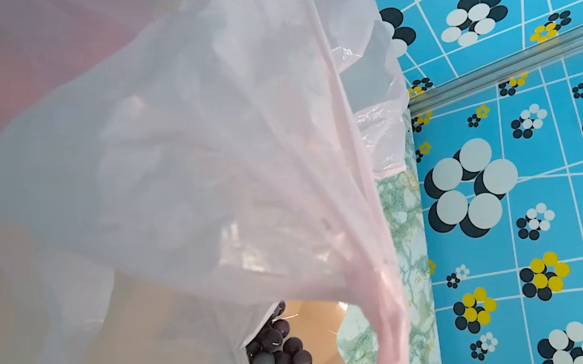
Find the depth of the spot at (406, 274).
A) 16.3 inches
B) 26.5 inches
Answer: B)
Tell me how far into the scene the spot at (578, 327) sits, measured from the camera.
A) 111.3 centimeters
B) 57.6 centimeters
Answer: B)
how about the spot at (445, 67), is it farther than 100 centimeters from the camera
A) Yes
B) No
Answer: B)
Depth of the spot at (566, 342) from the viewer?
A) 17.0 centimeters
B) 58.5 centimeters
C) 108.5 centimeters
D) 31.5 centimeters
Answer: B)
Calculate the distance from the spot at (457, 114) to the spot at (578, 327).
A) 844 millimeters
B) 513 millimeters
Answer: B)
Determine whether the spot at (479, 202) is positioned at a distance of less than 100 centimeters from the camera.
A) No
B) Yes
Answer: B)
